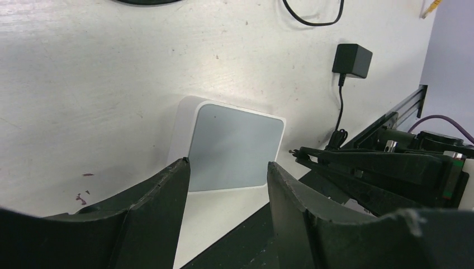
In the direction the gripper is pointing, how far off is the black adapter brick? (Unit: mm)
171 mm.
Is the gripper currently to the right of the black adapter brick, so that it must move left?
Nope.
